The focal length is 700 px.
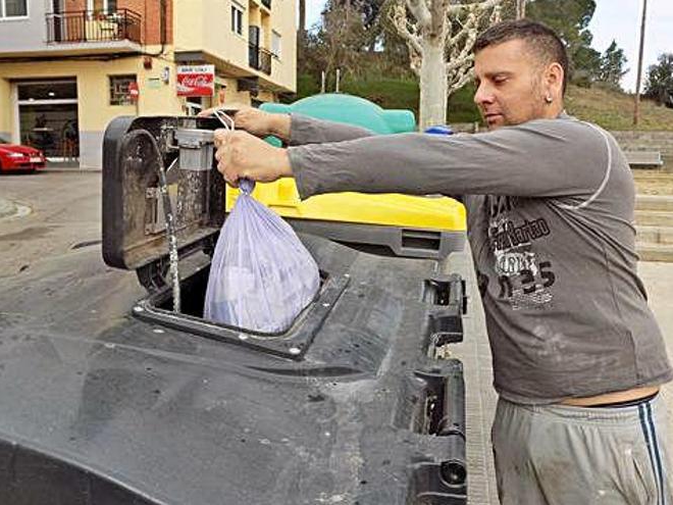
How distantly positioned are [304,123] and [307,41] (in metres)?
42.8

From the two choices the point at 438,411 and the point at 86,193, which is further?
the point at 86,193

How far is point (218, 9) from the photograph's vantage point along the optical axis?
25179 mm

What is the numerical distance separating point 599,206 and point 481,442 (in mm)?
1958

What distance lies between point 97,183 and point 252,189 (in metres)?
19.0

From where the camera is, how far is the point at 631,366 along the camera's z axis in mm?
1741

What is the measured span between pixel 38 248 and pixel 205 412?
869 centimetres

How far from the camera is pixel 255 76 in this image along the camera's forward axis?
30.0 metres

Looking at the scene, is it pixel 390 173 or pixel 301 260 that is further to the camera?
pixel 301 260

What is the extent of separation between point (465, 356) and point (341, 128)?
2.57 metres

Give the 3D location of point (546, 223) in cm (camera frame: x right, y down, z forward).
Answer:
(51, -7, 170)

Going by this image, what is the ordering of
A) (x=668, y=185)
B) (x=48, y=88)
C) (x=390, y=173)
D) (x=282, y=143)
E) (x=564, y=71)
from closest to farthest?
(x=390, y=173) → (x=564, y=71) → (x=282, y=143) → (x=668, y=185) → (x=48, y=88)

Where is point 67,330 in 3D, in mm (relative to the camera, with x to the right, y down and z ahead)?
(-583, 168, 1513)

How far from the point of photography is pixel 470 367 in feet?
13.8

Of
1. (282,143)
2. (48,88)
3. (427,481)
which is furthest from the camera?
(48,88)

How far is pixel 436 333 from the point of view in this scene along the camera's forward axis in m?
2.18

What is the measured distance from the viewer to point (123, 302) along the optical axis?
172 cm

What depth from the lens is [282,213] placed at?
3719mm

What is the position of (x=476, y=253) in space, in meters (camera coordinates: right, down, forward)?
(0.40, 0.00, 1.98)

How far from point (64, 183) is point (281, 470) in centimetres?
1975

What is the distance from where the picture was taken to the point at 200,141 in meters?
1.70

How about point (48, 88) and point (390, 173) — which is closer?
point (390, 173)

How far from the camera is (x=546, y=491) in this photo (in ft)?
6.05
